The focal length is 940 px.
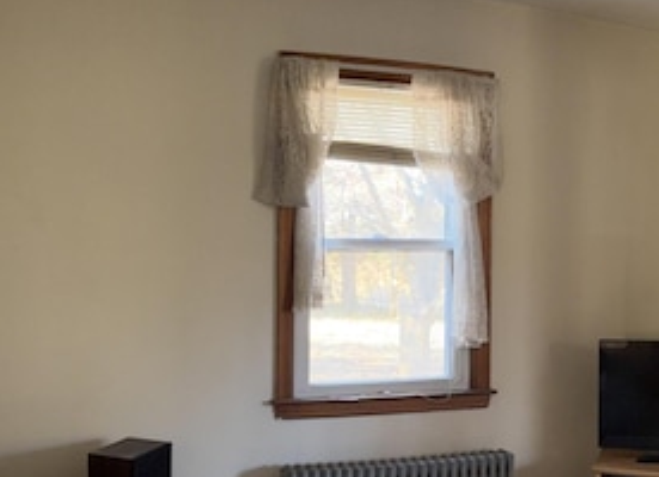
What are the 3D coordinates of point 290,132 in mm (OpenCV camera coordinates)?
(-143, -409, 3838)

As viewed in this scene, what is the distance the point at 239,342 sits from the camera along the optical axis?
385 centimetres

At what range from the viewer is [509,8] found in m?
4.21

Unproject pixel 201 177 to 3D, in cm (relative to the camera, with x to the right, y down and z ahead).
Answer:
(-49, -23, 385)

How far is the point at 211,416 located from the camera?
381 cm

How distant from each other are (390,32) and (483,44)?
0.44 metres

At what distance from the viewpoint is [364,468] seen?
3.80 meters

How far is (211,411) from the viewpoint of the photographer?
3.81m

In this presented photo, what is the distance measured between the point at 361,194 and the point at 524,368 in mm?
1102

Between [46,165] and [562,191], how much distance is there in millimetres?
2195

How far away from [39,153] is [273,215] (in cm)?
88

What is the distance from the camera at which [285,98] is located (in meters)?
3.85

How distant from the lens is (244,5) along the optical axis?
3900 mm

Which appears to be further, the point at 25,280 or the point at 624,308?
the point at 624,308

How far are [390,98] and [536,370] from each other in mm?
1390

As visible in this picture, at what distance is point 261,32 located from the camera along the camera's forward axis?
3.91 meters

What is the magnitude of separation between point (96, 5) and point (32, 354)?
1326 mm

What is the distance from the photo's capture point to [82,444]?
3.69 meters

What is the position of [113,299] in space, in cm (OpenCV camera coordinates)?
(-82, 24, 375)
